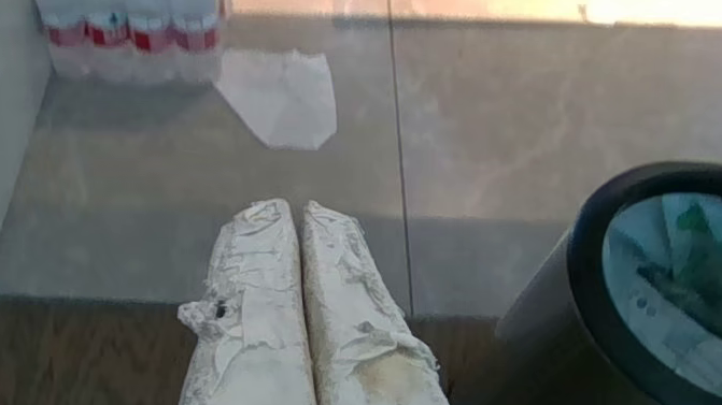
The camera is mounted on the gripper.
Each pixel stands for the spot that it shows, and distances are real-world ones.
From point (13,97) to point (69,46) it is 13.3 cm.
Along the camera's viewing axis, point (590,64) is 116.3 cm out.
The picture puts point (69,46) at a depth of 97.7 cm.
Looking through the camera, point (192,225) is about 88.4 cm away.
Of point (13,97) and point (575,316), the more remote from the camera is point (13,97).
Measured from the camera, point (465,109) is 107.3 cm away.
